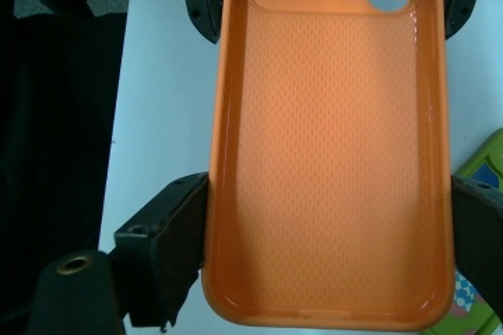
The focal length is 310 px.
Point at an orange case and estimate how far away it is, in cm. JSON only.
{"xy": [330, 229], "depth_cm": 8.9}
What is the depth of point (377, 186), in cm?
9.1
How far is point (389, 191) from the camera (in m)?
0.091
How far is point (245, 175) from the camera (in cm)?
9.2
